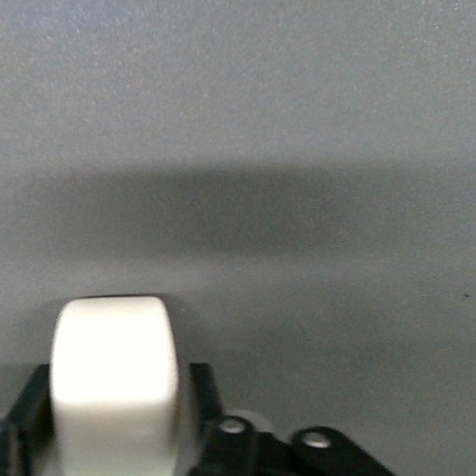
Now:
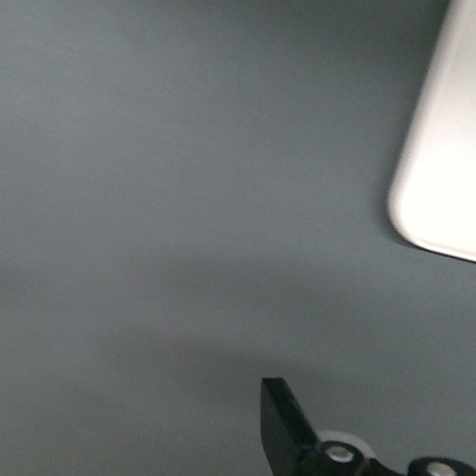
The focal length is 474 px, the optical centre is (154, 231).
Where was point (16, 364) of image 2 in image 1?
[418, 376]
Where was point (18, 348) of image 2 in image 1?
[420, 341]
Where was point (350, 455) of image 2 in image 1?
on the gripper
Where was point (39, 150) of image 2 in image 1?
out of view
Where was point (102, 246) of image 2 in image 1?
out of view
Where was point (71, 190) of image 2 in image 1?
out of view
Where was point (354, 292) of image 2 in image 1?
out of view
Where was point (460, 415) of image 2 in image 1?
out of view
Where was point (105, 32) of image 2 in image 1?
out of view
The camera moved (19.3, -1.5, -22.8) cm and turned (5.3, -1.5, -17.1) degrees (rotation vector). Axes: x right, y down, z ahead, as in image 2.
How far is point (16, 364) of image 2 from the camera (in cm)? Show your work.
Match in image 1: (418, 376)
Lens distortion: small
Corrected for the turn = (418, 376) rotated by (-5.3, 1.5, 17.1) degrees = (381, 506)
Shift in x = 381 - 16 = 365 px
Pixels from centre = 381 - 154 = 227 px
Depth = (focal length * move right - pixels from centre * move ahead) / shift = (474 * 19.3 - 227 * (-22.8)) / 365 = (9148.2 - (-5175.6)) / 365 = 14323.8 / 365 = 39.2 cm
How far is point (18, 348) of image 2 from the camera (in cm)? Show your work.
Match in image 1: (420, 341)
Lens distortion: small
Corrected for the turn = (420, 341) rotated by (-5.3, 1.5, 17.1) degrees = (393, 470)
Shift in x = 393 - 18 = 375 px
Pixels from centre = 393 - 154 = 239 px
Depth = (focal length * move right - pixels from centre * move ahead) / shift = (474 * 19.3 - 239 * (-22.8)) / 375 = (9148.2 - (-5449.2)) / 375 = 14597.4 / 375 = 38.9 cm
